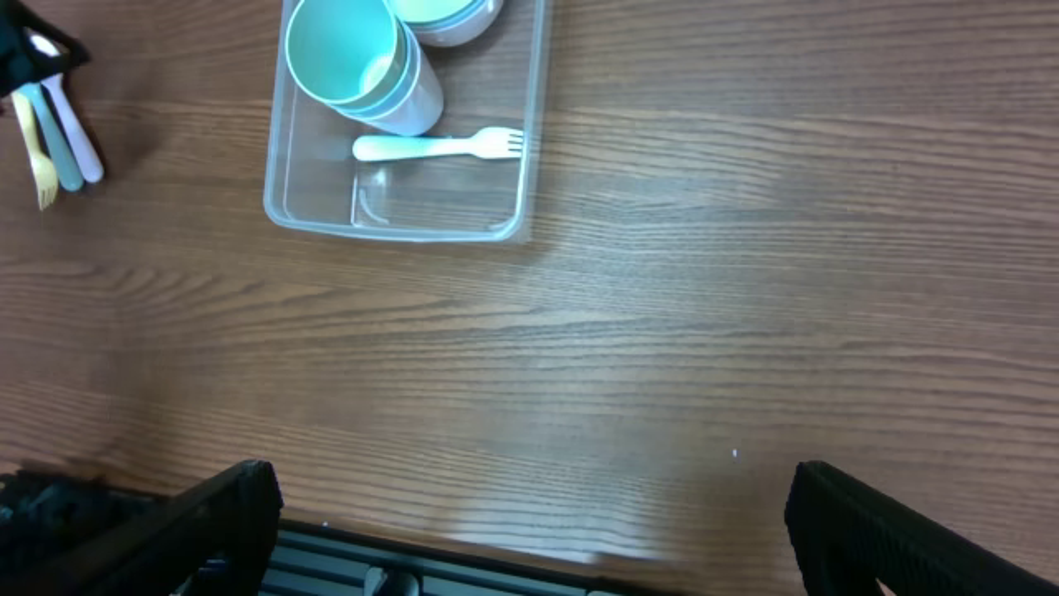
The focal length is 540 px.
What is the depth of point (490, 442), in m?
0.433
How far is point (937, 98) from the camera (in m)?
0.383
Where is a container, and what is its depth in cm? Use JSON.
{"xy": [447, 199], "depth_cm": 44.9}
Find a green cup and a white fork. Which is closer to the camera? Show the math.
Green cup: pixel (343, 43), depth: about 36.9 cm
White fork: pixel (498, 141), depth: about 42.6 cm
Comparison: 36.9 < 42.6
Closer: green cup
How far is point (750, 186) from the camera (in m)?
0.404
